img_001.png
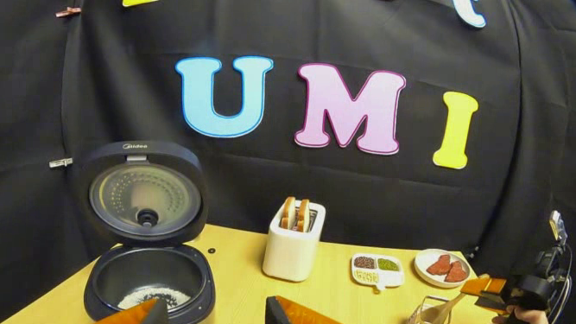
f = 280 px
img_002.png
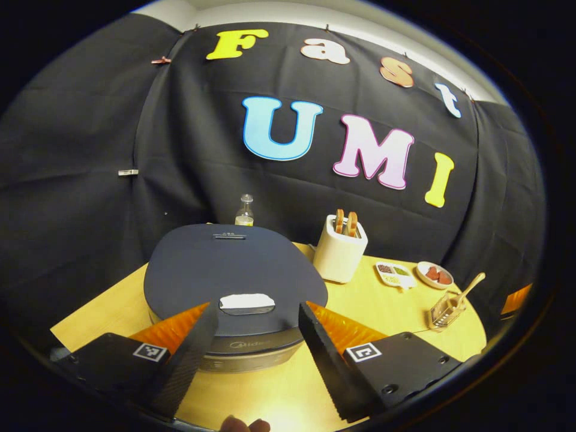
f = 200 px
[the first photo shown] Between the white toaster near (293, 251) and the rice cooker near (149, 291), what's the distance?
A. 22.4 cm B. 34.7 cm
B.
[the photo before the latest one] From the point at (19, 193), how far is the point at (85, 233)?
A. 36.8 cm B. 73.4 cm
A.
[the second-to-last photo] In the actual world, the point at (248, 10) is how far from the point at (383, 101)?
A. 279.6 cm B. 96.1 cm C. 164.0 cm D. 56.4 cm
D.
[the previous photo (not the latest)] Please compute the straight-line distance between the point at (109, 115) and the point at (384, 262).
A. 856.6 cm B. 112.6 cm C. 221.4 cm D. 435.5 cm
B.
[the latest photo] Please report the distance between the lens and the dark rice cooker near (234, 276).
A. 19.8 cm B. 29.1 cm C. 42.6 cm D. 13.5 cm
A.
